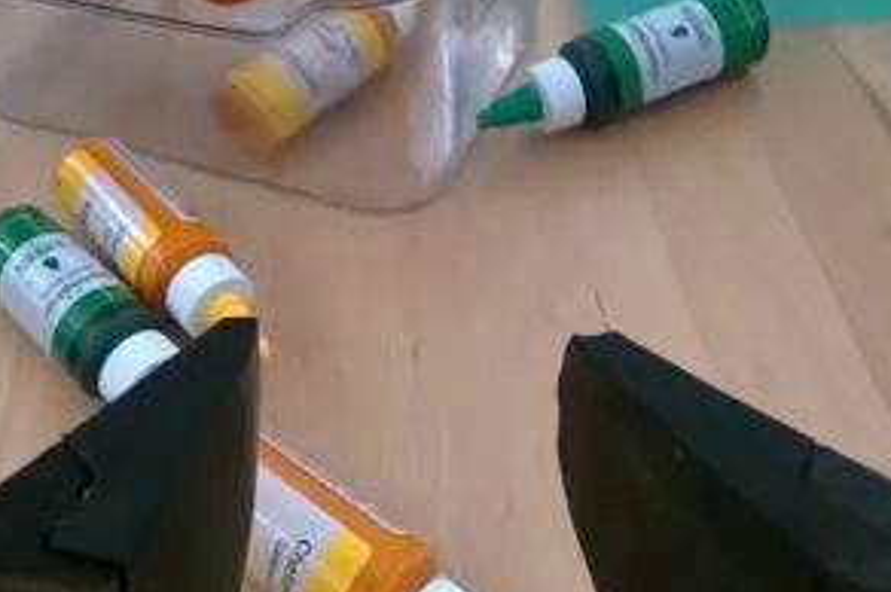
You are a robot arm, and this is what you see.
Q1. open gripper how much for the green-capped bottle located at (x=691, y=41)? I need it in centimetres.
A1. 3.3 centimetres

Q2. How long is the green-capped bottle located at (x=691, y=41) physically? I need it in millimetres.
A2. 120 millimetres

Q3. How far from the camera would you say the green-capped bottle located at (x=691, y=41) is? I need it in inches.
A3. 14.9 inches

